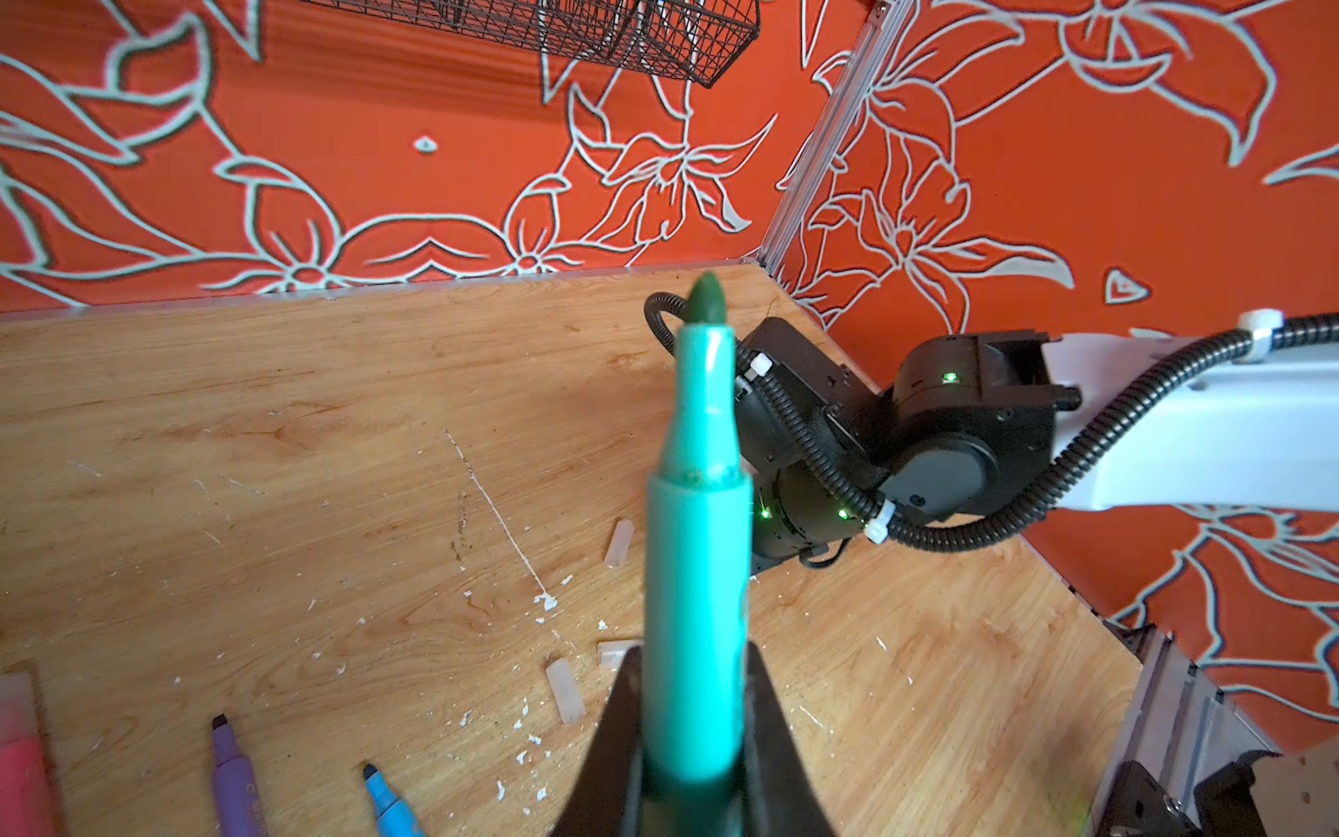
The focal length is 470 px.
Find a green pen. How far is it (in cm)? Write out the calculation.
Position in the image: (699, 492)
Edges: (646, 551), (749, 555)
Size in pixels = sqrt((749 - 646)^2 + (555 - 551)^2) = 103 px
Real size: about 1.4 cm
Depth = focal length * real size / size in pixels = 470 * 1.4 / 103 = 6.4 cm
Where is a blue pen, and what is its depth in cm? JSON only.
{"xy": [392, 806], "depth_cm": 25.3}
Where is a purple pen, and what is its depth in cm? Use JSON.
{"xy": [234, 777], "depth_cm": 24.2}
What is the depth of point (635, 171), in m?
0.621
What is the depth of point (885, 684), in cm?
40.4
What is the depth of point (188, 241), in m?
0.413
